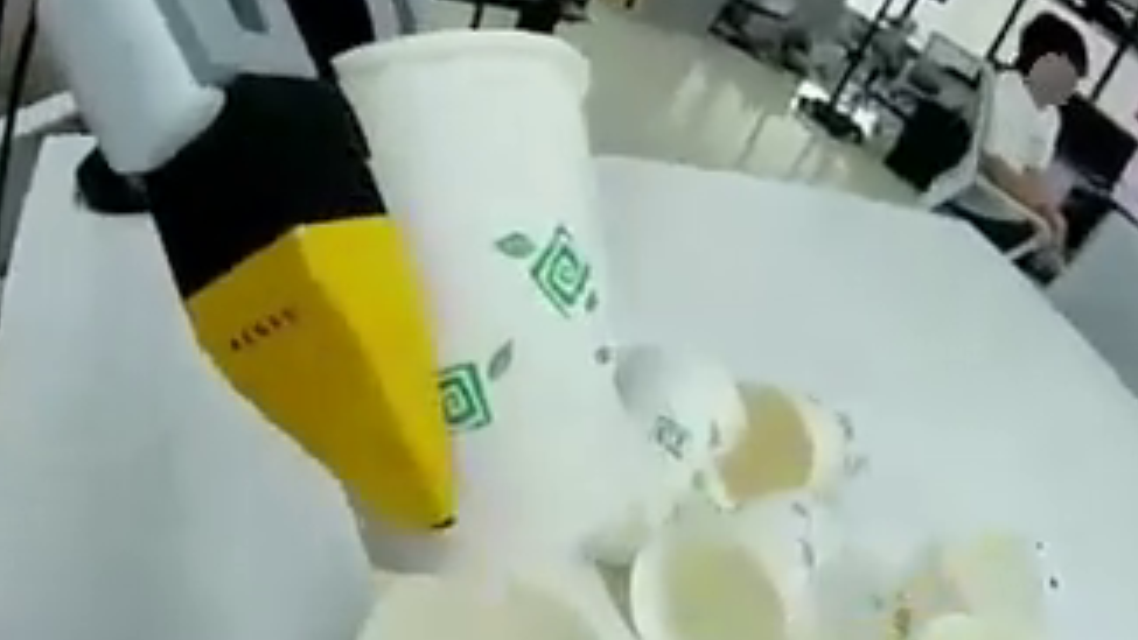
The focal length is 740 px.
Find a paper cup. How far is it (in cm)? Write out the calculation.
Position in the image: (470, 113)
Opposite edges: (470, 34), (505, 561)
Size in pixels = sqrt((505 - 470)**2 + (561 - 34)**2) = 528 px
Physical size ~ 8.2 cm
Distance from the camera = focal length * physical size / size in pixels = 740 * 8.2 / 528 = 11.5 cm
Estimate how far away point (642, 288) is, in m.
0.502
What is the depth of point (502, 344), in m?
0.111
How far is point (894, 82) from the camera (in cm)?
418.5
